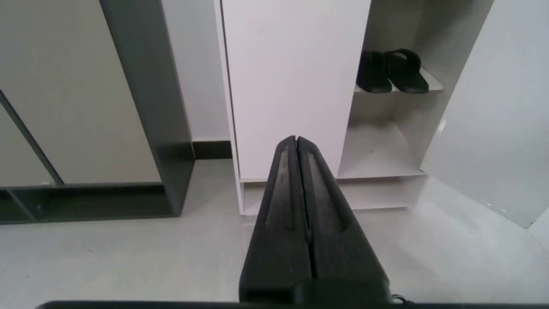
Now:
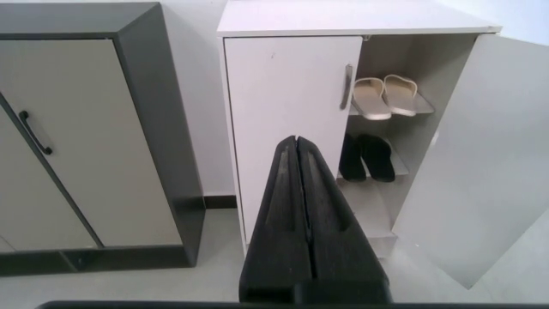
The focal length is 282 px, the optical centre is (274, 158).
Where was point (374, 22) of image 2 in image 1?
out of view
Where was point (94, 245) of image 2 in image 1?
[52, 183]
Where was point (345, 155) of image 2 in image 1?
[363, 68]
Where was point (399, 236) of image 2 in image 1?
[429, 174]
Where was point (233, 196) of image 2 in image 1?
[228, 143]
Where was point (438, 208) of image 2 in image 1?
[488, 120]
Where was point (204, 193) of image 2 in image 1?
[193, 138]
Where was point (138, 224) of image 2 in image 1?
[104, 151]
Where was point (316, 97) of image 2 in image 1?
out of view
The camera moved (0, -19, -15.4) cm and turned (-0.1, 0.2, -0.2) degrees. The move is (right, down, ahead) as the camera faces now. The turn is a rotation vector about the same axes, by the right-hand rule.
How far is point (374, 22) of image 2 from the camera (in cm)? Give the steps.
In image 1: out of view, so can't triangulate
Estimated depth ≈ 48.7 cm
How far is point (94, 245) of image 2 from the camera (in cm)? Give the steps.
In image 1: (52, 183)
Lens distortion: small
Without the rotation = (52, 183) rotated by (0.1, -0.2, 0.2) degrees = (50, 182)
Parallax in y = 182 - 245 = -63 px
Pixels from centre = 182 - 158 = 24 px
Depth = (focal length * move down - pixels from centre * move ahead) / parallax = (282 * (-19) - 24 * (-15.4)) / (-63) = (-5358 - (-369.6)) / (-63) = -4988.4 / (-63) = 79.2 cm
